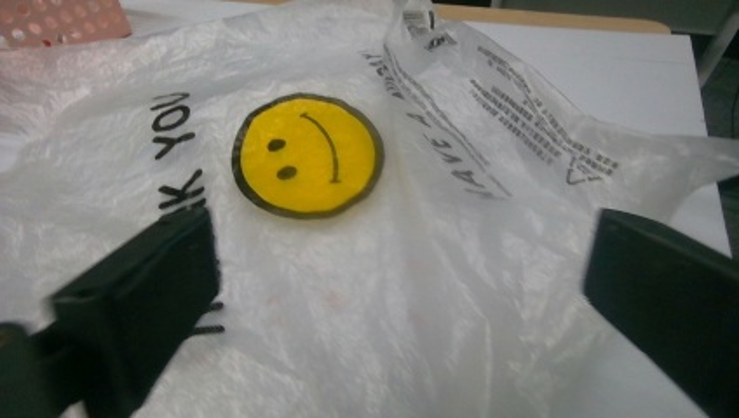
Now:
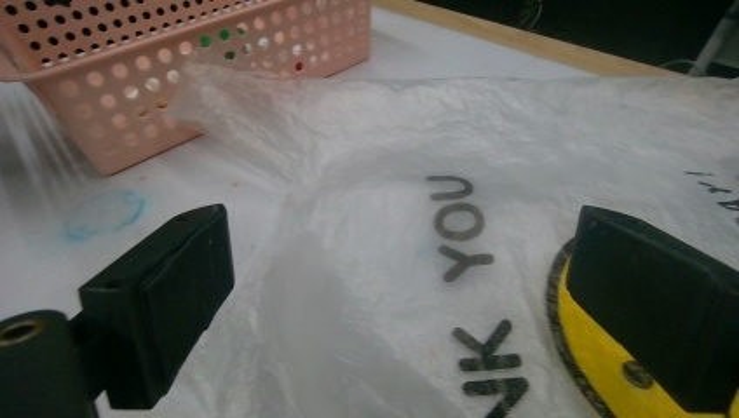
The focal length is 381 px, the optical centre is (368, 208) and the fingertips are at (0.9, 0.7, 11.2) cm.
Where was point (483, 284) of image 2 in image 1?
[185, 152]
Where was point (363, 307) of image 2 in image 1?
[85, 194]
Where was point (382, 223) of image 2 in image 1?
[108, 136]
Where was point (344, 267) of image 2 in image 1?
[72, 173]
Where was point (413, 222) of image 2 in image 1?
[135, 128]
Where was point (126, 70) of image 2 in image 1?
out of view
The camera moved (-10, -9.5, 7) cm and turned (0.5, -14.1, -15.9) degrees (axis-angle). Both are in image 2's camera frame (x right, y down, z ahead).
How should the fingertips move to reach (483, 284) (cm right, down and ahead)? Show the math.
In image 1: (185, 152)
Lens distortion: small
Without the rotation = (185, 152) rotated by (-0.5, 14.1, 15.9) degrees = (309, 127)
Shift in x = 309 − 483 = -174 px
Pixels from centre = 309 − 368 = -59 px
Depth = (focal length × move right − pixels from centre × move ahead) ÷ shift = (381 × (-10) − (-59) × 7) ÷ (-174) = (-3810 − (-413)) ÷ (-174) = -3397 ÷ (-174) = 19.5 cm
Right of the camera = (x − centre x) × depth ÷ focal length = (483 − 368) × 19.5 ÷ 381 = 5.9 cm
Down from the camera = (y − centre y) × depth ÷ focal length = (284 − 208) × 19.5 ÷ 381 = 3.9 cm
Offset = (right, down, depth) − fingertips = (5.9, 3.9, 19.5) − (0.9, 0.7, 11.2) = (5.0, 3.2, 8.3) cm
Between the fingers? no
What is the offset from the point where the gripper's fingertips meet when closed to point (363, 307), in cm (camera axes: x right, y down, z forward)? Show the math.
In image 1: (85, 194)
Lens distortion: small
Without the rotation = (85, 194) rotated by (-0.5, 14.1, 15.9) degrees = (221, 144)
Shift in y = 144 − 307 = -163 px
Pixels from centre = 144 − 208 = -64 px
Depth = (focal length × move down − pixels from centre × move ahead) ÷ shift = (381 × (-9.5) − (-64) × 7) ÷ (-163) = (-3619.5 − (-448)) ÷ (-163) = -3171.5 ÷ (-163) = 19.5 cm
Right of the camera = (x − centre x) × depth ÷ focal length = (363 − 368) × 19.5 ÷ 381 = -0.3 cm
Down from the camera = (y − centre y) × depth ÷ focal length = (307 − 208) × 19.5 ÷ 381 = 5.1 cm
Offset = (right, down, depth) − fingertips = (-0.3, 5.1, 19.5) − (0.9, 0.7, 11.2) = (-1.2, 4.4, 8.3) cm
Between the fingers? no
